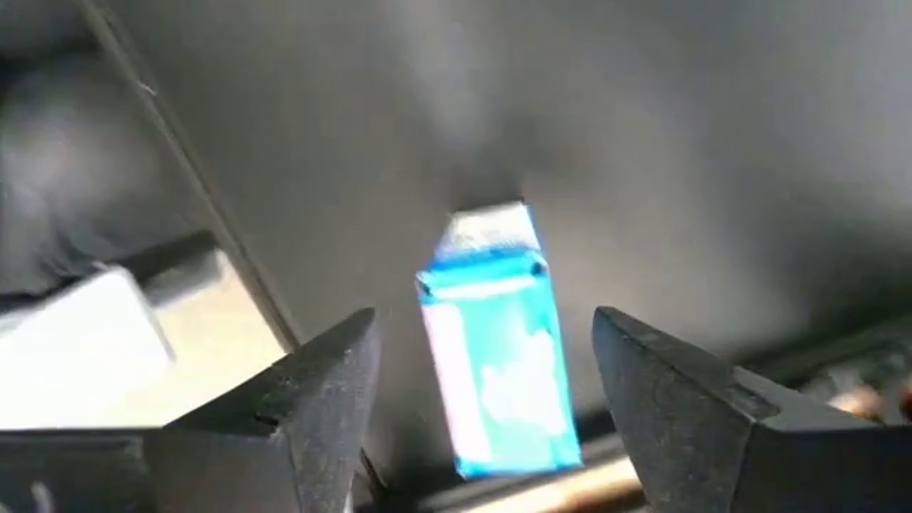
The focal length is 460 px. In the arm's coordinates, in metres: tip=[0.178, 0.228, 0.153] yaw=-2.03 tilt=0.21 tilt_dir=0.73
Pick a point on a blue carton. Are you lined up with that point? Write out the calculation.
Blue carton: at (486, 297)
Spot straight below the gripper: (510, 289)
Error right in the picture ≈ -0.007 m
Error up in the picture ≈ -0.002 m
Picture right, in the arm's axes = (cos(yaw), sin(yaw)) = (cos(-2.03), sin(-2.03)) = (-0.443, -0.896)
Picture up, in the arm's axes = (-sin(yaw), cos(yaw)) = (0.896, -0.443)
Move = error right · picture right + error up · picture up = -0.007 · (-0.443, -0.896) + (-0.002) · (0.896, -0.443) = (0.001, 0.007) m
New position = tip + move = (0.178, 0.228) + (0.001, 0.007) = (0.179, 0.235) m
Length of the move = √(0.001² + 0.007²) = 0.007 m
Lined up (within 0.02 m)? 0.007 < 0.02, so yes
